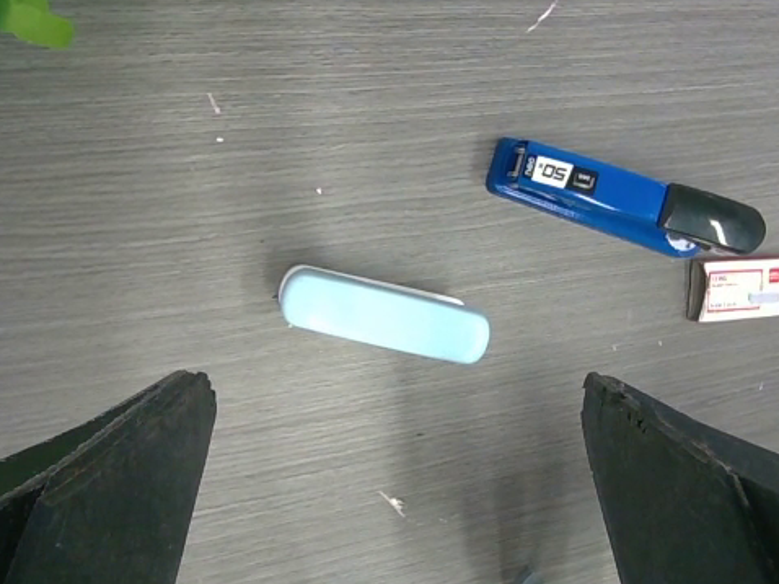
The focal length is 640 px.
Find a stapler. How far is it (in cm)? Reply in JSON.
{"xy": [587, 193], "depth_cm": 33.6}
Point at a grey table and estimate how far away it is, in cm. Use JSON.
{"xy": [620, 59], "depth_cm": 37.5}
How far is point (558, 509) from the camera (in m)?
0.41
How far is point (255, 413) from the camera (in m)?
0.35
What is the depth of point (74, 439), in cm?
10.0
